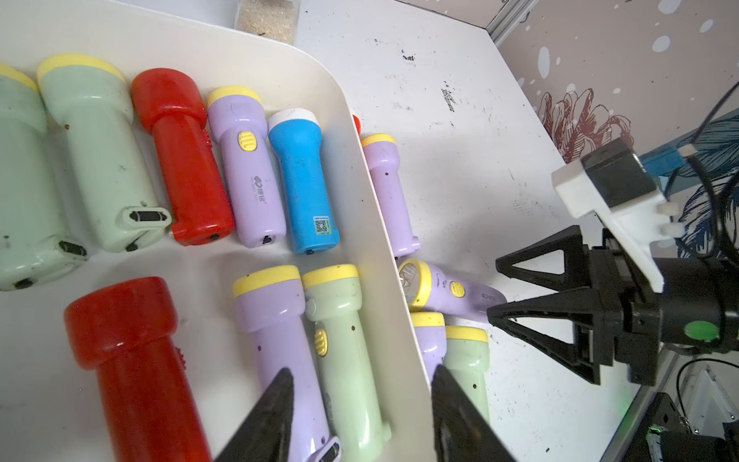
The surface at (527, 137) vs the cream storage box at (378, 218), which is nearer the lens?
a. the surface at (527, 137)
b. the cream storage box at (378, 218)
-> b
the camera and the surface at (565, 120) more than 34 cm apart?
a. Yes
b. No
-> a
